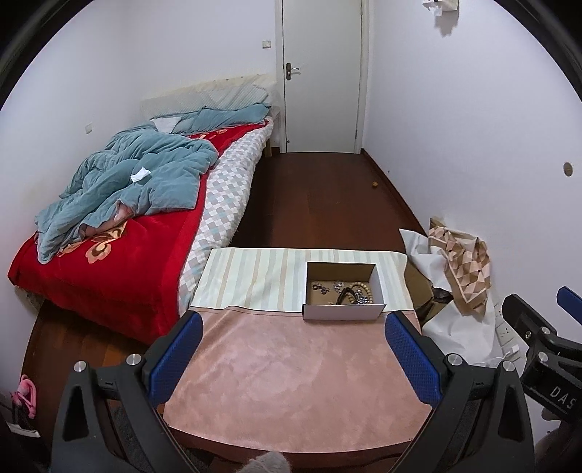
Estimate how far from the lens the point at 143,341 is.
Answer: 2.0 feet.
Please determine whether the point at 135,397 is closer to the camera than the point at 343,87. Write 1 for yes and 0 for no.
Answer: 1
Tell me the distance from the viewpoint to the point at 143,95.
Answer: 5.5 feet.
